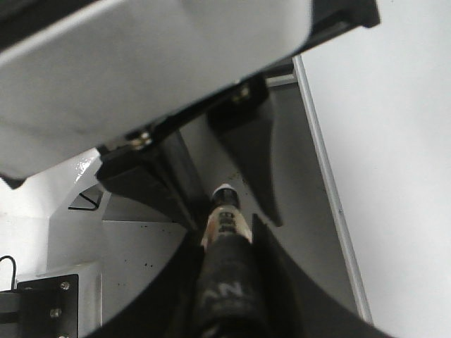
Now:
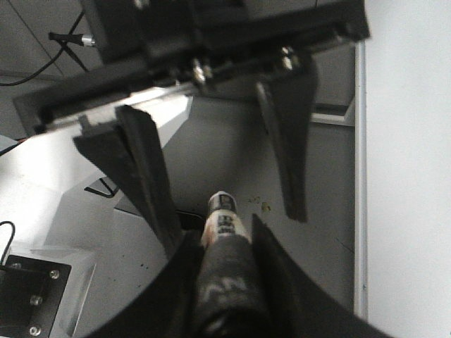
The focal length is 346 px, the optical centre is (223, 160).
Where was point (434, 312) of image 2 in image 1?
[399, 212]
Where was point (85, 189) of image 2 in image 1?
[69, 208]
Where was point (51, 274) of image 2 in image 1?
[62, 287]
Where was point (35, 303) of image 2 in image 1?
[55, 315]
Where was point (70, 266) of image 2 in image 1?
[77, 275]
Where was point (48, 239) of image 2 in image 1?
[49, 263]
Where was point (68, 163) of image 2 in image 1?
[45, 188]
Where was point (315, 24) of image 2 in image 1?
moved
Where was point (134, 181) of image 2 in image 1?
moved
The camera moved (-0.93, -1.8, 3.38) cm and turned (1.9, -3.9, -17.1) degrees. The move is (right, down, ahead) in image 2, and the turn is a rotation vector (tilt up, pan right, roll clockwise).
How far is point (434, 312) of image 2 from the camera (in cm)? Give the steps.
In image 1: (399, 212)
Lens distortion: small
Corrected for the turn = (399, 212) rotated by (-1.9, 3.9, 17.1) degrees = (405, 281)
Parallax in y = 281 − 312 = -31 px
Pixels from centre = 281 − 160 = 121 px
Depth = (focal length × move down − pixels from centre × move ahead) / parallax = (346 × (-1.8) − 121 × 3.38) / (-31) = (-622.8 − 408.98) / (-31) = -1031.78 / (-31) = 33.3 cm
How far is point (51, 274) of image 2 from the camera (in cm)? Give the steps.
In image 1: (62, 287)
Lens distortion: small
Corrected for the turn = (62, 287) rotated by (-1.9, 3.9, 17.1) degrees = (57, 247)
Parallax in y = 247 − 274 = -27 px
Pixels from centre = 247 − 160 = 87 px
Depth = (focal length × move down − pixels from centre × move ahead) / parallax = (346 × (-1.8) − 87 × 3.38) / (-27) = (-622.8 − 294.06) / (-27) = -916.86 / (-27) = 34.0 cm
